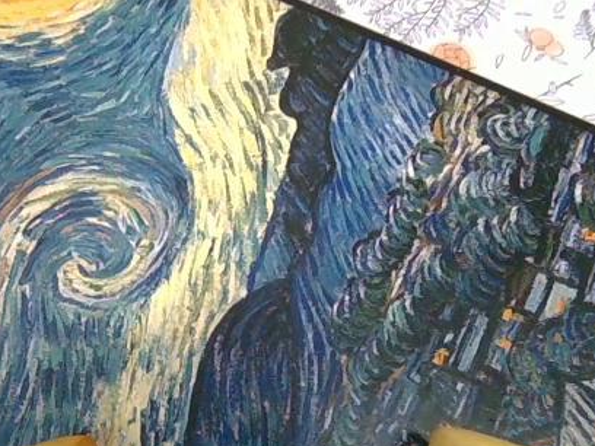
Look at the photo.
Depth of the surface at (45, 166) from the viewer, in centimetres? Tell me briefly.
The surface at (45, 166) appears at a camera distance of 11.1 centimetres.

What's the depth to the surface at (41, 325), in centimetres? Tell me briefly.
Relative to the camera, the surface at (41, 325) sits at a depth of 9.8 centimetres.

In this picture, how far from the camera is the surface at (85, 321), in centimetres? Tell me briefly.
The distance between the lens and the surface at (85, 321) is 9.9 centimetres.

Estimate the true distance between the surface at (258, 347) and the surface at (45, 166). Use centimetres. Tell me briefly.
distance from the surface at (258, 347) to the surface at (45, 166) is roughly 5.6 centimetres

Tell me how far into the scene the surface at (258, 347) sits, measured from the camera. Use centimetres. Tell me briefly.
In camera coordinates, the surface at (258, 347) has a depth of 10.1 centimetres.

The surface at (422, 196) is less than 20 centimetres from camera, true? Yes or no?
yes

